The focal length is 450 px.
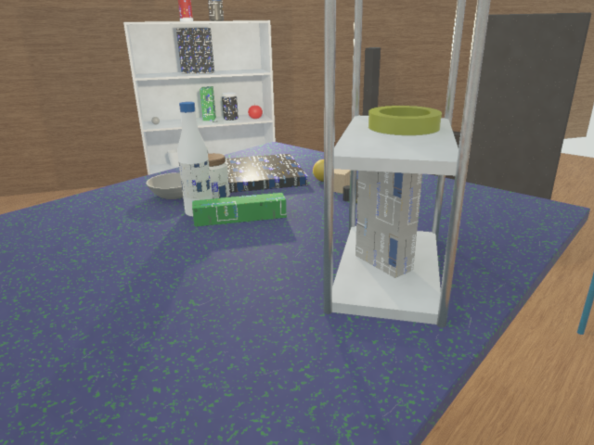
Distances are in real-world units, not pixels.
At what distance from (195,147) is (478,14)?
60.5 centimetres

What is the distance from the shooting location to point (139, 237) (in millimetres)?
873

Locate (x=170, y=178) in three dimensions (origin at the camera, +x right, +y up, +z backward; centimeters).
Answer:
(-31.0, 10.8, -111.7)

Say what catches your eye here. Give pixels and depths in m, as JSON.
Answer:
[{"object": "box", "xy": [264, 172], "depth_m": 1.149}, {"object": "bottle", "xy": [192, 159], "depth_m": 0.915}]

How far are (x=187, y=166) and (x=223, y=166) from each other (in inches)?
4.51

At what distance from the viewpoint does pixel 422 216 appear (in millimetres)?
939

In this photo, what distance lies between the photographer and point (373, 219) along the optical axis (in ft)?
2.27

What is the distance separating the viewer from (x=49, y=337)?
1.966 feet

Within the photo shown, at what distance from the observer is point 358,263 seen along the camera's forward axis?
72.8 centimetres

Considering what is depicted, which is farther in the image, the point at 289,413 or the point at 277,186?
the point at 277,186

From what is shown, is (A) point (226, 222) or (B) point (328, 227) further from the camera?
(A) point (226, 222)

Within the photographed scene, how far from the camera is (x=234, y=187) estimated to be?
1.09 metres

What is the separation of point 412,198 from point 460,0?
12.13 inches

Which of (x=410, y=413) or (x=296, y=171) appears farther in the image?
(x=296, y=171)

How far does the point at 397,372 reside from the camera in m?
0.52

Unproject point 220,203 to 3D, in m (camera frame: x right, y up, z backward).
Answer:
(-0.154, 0.038, -0.918)

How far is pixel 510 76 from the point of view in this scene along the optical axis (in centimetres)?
223.5

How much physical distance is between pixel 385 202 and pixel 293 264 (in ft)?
0.65
